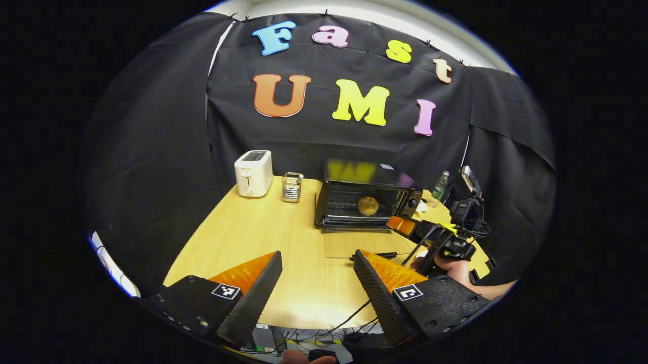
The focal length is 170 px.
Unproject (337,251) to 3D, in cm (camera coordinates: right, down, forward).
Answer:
(3.9, 19.8, 40.1)

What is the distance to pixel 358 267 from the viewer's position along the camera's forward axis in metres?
0.131

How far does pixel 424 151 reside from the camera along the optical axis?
2.856 ft

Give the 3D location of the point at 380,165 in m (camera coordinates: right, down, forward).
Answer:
(0.219, -0.090, 0.577)

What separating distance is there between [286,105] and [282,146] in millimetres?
249

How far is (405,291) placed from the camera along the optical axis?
0.064 m

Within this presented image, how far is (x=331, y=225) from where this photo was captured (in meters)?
0.471

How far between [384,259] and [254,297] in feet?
0.356

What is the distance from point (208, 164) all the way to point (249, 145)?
0.864 feet

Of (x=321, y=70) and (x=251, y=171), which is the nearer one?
(x=251, y=171)

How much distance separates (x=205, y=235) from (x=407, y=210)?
620 mm

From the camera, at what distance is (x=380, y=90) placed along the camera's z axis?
0.729 metres

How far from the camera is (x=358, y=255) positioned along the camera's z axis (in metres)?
0.135

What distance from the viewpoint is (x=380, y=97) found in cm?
74.8

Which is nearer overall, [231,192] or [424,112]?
[231,192]

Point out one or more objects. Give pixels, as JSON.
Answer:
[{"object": "glass jar", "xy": [292, 186]}]

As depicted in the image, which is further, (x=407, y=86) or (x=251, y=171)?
(x=407, y=86)

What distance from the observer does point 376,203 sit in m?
0.504
